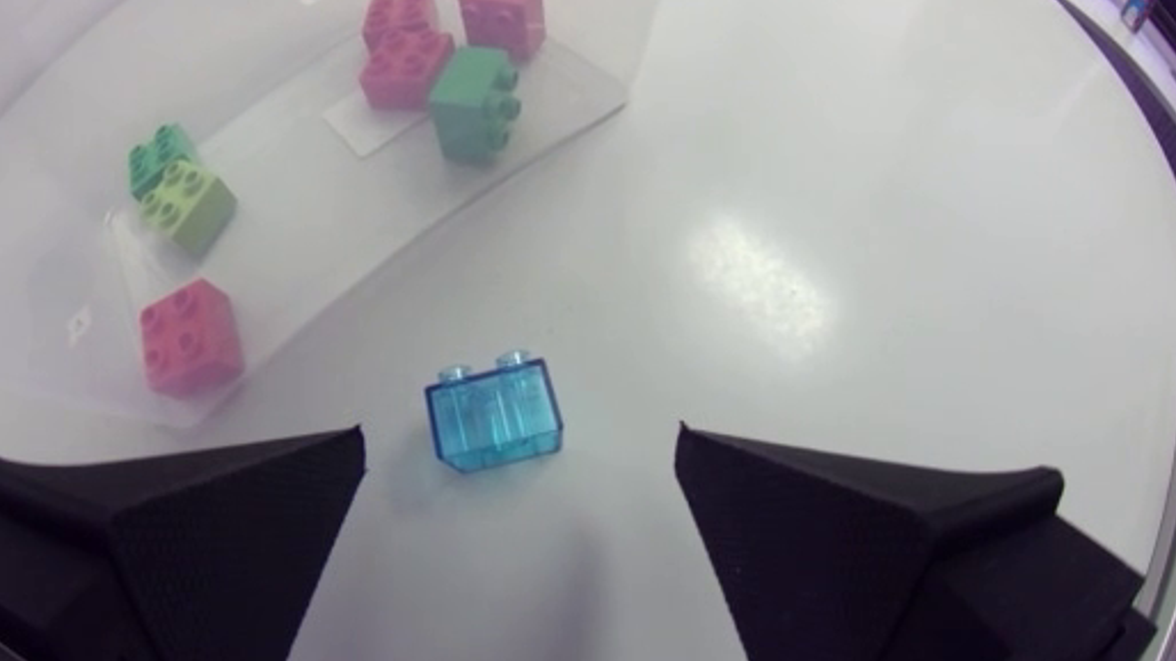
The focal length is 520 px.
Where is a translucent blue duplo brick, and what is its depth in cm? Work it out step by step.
Position in the image: (499, 415)
Edge pixels: (431, 427), (553, 398)
Size in the image = sqrt((553 - 431)^2 + (427 - 398)^2) = 125 px
True size: about 3.1 cm
Distance from the camera = focal length * true size / size in the image = 520 * 3.1 / 125 = 12.9 cm
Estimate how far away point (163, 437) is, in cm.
15.7
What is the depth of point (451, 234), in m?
0.18
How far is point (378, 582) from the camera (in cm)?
13.6
